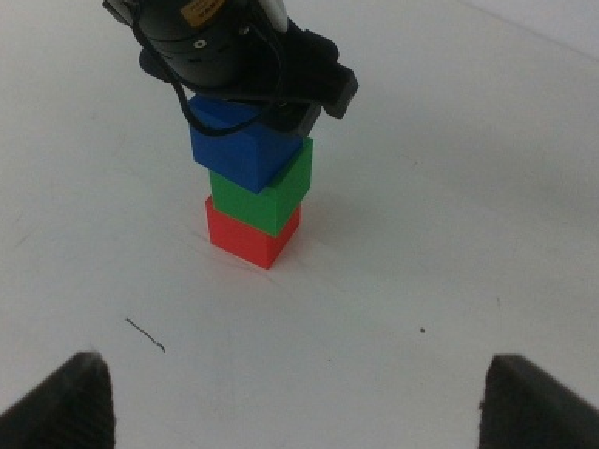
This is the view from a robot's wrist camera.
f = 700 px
The picture puts the green cube @ [264, 209] at a depth of 45 centimetres.
